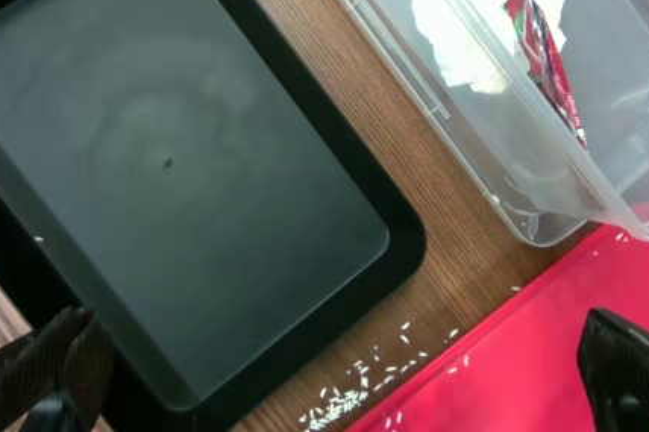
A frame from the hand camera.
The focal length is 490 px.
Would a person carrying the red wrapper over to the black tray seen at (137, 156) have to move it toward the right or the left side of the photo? left
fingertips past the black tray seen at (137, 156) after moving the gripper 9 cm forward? No.
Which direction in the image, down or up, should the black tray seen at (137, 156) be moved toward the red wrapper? up
